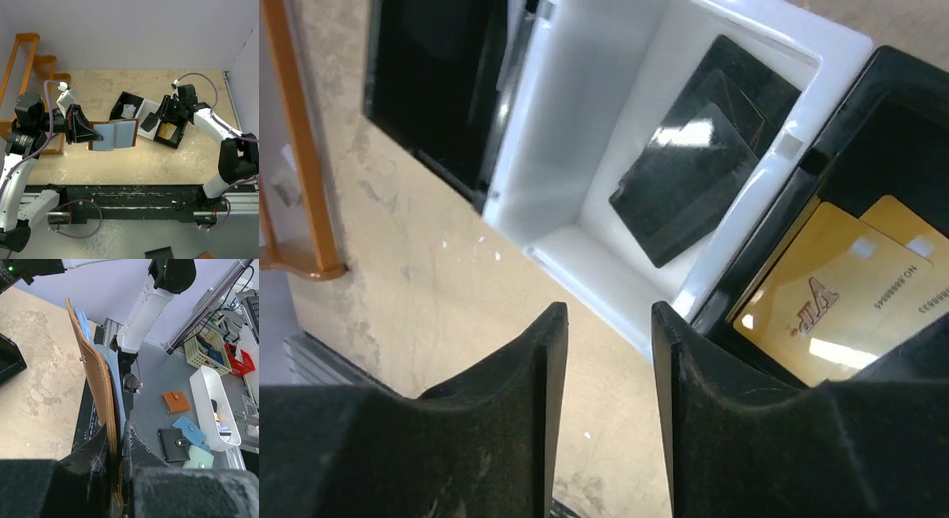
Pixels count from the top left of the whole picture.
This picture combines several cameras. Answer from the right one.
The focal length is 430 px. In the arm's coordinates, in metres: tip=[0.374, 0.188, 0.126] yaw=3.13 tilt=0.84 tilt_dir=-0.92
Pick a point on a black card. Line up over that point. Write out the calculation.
Black card: at (701, 168)
Spot straight below the gripper: (721, 250)
Error right in the picture ≈ -0.012 m
Error up in the picture ≈ 0.045 m
Picture right, in the arm's axes = (cos(yaw), sin(yaw)) = (cos(3.13), sin(3.13)) = (-1.000, 0.012)
Picture up, in the arm's axes = (-sin(yaw), cos(yaw)) = (-0.012, -1.000)
Move = error right * picture right + error up * picture up = -0.012 * (-1.000, 0.012) + 0.045 * (-0.012, -1.000) = (0.011, -0.045) m
Goal = tip + move = (0.374, 0.188) + (0.011, -0.045) = (0.385, 0.143) m
Distance to move = sqrt(0.011^2 + (-0.045)^2) = 0.046 m
Lined up already (within 0.02 m)? 0.046 >= 0.02, so no
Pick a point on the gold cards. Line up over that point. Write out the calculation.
Gold cards: at (841, 307)
Spot straight below the gripper: (721, 250)
Error right in the picture ≈ 0.063 m
Error up in the picture ≈ -0.021 m
Picture right, in the arm's axes = (cos(yaw), sin(yaw)) = (cos(3.13), sin(3.13)) = (-1.000, 0.012)
Picture up, in the arm's axes = (-sin(yaw), cos(yaw)) = (-0.012, -1.000)
Move = error right * picture right + error up * picture up = 0.063 * (-1.000, 0.012) + (-0.021) * (-0.012, -1.000) = (-0.063, 0.022) m
Goal = tip + move = (0.374, 0.188) + (-0.063, 0.022) = (0.311, 0.210) m
Distance to move = sqrt((-0.063)^2 + 0.022^2) = 0.067 m
Lined up already (within 0.02 m)? 0.067 >= 0.02, so no
